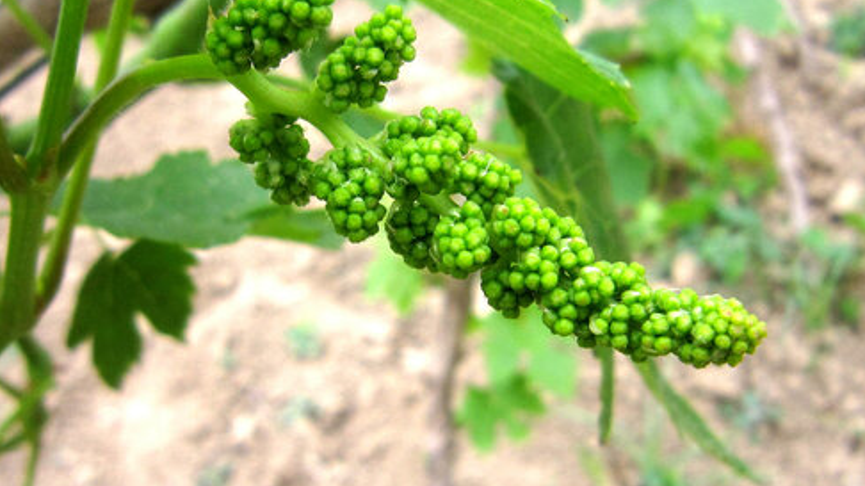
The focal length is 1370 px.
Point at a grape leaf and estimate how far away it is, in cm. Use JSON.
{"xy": [178, 202], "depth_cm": 25.9}
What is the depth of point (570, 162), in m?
0.243
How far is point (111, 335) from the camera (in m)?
0.289
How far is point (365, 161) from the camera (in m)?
0.179
